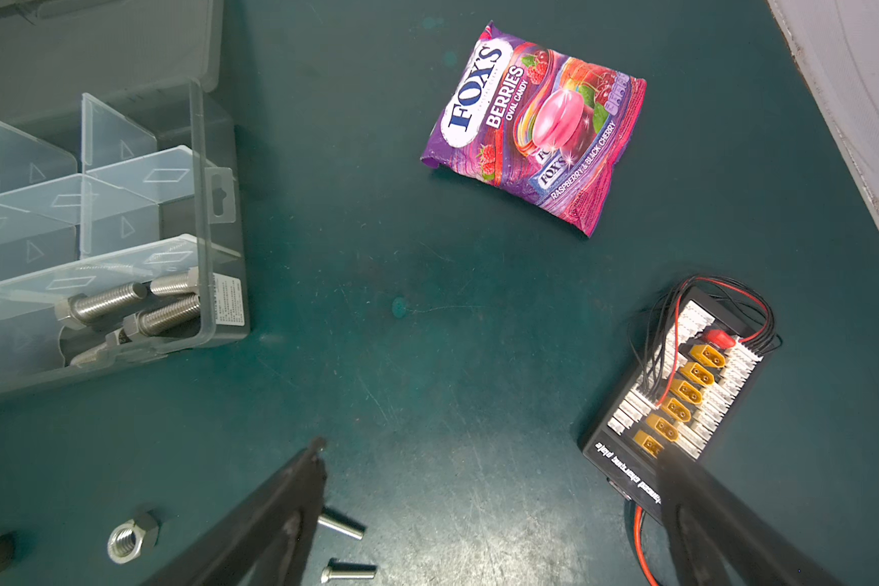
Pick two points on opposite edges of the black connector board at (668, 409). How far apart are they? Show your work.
Physical size ≈ 14.1 cm
Opposite edges: (614, 488), (735, 313)
Size in pixels = √((735 − 614)² + (488 − 313)²) = 213 px
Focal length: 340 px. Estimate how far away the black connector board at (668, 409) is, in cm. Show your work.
Distance from the camera = focal length × physical size / size in pixels = 340 × 14.1 / 213 = 22.5 cm
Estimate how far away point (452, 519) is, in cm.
24.0
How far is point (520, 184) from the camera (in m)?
0.268
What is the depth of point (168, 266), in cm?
25.7
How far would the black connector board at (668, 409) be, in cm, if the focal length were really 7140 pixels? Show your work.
Distance from the camera = focal length × physical size / size in pixels = 7140 × 14.1 / 213 = 472.6 cm
